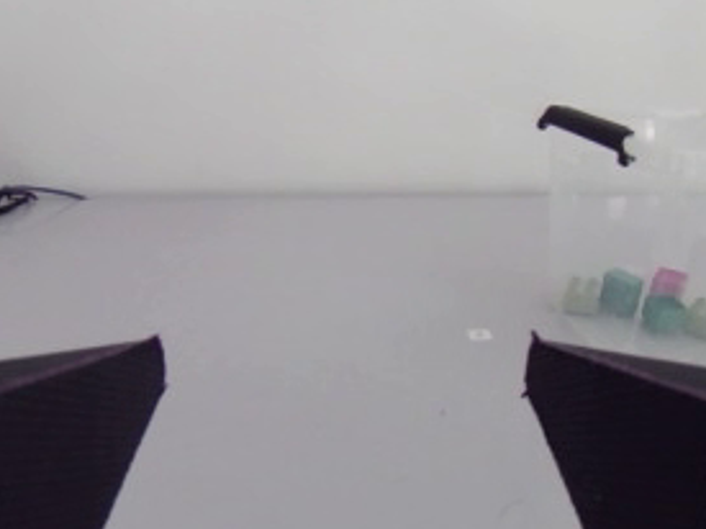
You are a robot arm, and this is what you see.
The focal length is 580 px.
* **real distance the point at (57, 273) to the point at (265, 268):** 22.2 cm.
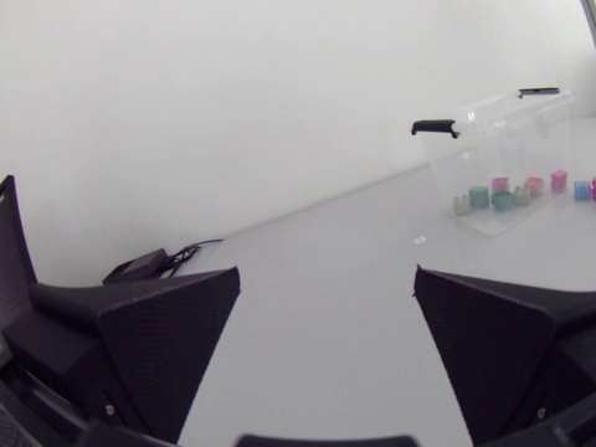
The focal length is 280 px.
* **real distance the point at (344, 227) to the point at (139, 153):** 65.9 cm.
